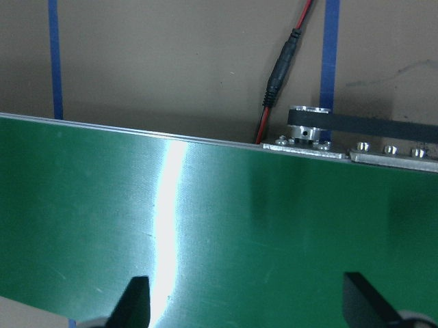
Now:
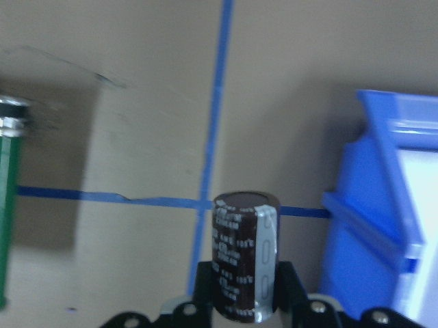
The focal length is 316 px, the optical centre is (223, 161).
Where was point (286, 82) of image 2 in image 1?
out of view
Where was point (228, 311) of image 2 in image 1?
moved
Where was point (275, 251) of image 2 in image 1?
moved
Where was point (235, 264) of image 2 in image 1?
moved
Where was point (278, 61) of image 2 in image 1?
out of view
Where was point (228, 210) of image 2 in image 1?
moved
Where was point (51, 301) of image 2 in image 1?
out of view
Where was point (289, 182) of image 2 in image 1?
out of view
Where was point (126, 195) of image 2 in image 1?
out of view
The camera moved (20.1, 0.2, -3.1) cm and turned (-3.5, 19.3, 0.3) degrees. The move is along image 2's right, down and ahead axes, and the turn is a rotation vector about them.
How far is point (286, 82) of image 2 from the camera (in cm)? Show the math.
Match in image 1: out of view, so can't triangulate
Depth ≈ 30.3 cm
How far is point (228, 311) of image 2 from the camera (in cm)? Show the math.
Match in image 1: it moved, so can't triangulate
Depth ≈ 13.9 cm
